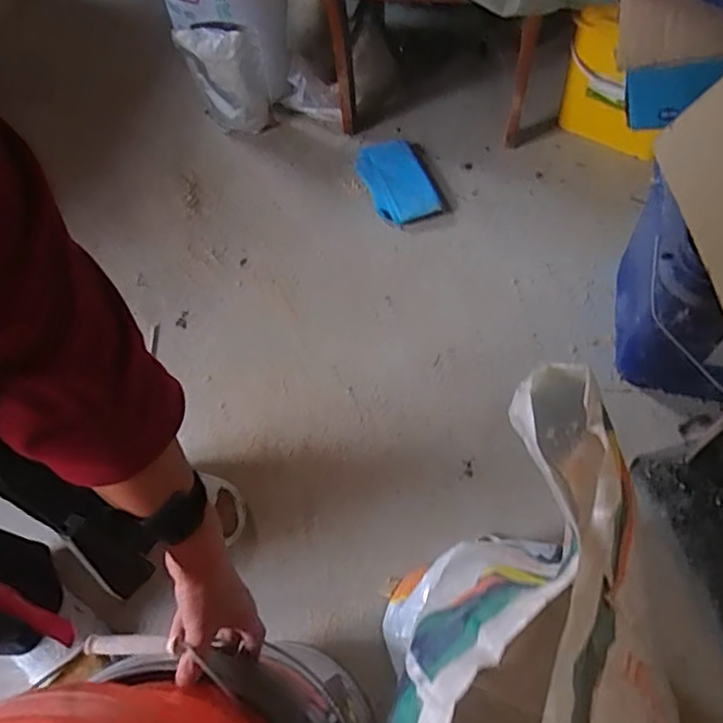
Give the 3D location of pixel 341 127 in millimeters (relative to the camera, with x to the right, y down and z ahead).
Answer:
(-49, -588, 1405)

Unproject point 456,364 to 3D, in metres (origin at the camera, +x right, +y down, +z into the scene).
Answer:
(0.177, 0.005, 1.054)

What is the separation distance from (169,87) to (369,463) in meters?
1.158

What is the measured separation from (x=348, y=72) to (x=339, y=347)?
2.278 ft

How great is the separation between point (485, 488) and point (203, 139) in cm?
110.7

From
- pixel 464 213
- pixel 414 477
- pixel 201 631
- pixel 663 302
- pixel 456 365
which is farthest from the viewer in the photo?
pixel 464 213

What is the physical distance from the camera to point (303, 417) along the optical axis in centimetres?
103.0

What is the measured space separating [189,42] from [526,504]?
1229mm

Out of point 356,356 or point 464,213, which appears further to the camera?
point 464,213

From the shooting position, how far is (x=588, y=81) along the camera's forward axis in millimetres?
1278

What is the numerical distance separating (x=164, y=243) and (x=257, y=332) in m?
0.345

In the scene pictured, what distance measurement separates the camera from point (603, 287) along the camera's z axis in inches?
43.03

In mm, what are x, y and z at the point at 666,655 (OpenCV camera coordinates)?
(422, 405, 803)

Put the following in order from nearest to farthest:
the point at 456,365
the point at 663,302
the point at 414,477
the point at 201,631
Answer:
the point at 201,631 < the point at 663,302 < the point at 414,477 < the point at 456,365

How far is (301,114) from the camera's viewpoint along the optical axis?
4.728 ft

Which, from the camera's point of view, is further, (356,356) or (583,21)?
(583,21)

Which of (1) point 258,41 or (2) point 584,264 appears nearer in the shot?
(2) point 584,264

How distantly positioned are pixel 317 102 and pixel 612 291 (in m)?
0.849

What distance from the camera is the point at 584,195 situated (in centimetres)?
120.8

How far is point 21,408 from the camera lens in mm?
335

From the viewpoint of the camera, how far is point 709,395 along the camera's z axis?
955mm

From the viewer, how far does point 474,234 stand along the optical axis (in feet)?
3.980

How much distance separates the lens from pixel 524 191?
1258mm
